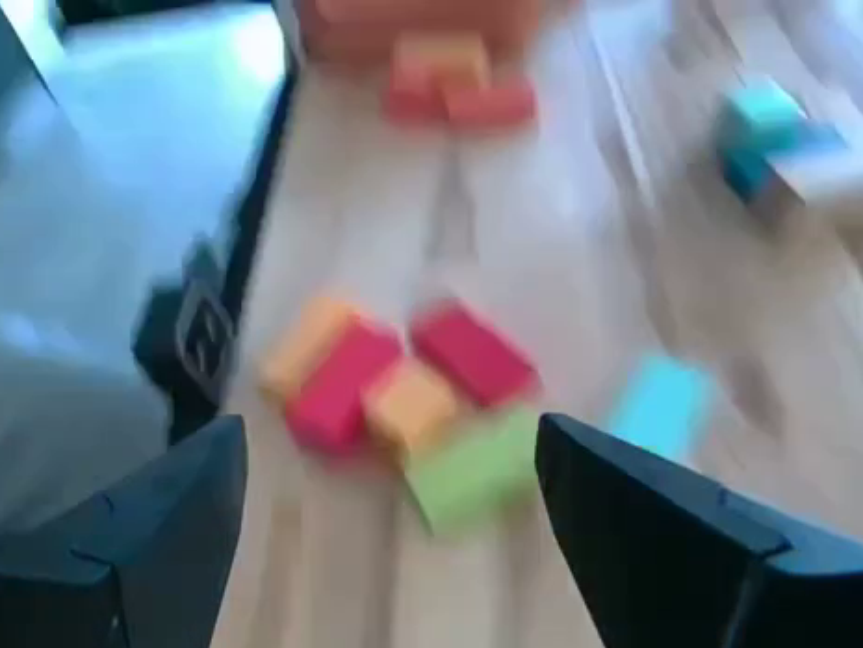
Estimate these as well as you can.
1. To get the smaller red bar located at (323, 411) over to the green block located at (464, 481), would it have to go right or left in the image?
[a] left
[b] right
[b]
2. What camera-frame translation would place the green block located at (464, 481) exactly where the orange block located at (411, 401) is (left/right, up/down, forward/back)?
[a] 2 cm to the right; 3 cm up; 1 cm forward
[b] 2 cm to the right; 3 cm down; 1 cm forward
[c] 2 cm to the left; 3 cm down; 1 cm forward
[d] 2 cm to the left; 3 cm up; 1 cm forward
[d]
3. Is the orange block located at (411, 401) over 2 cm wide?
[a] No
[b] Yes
[b]
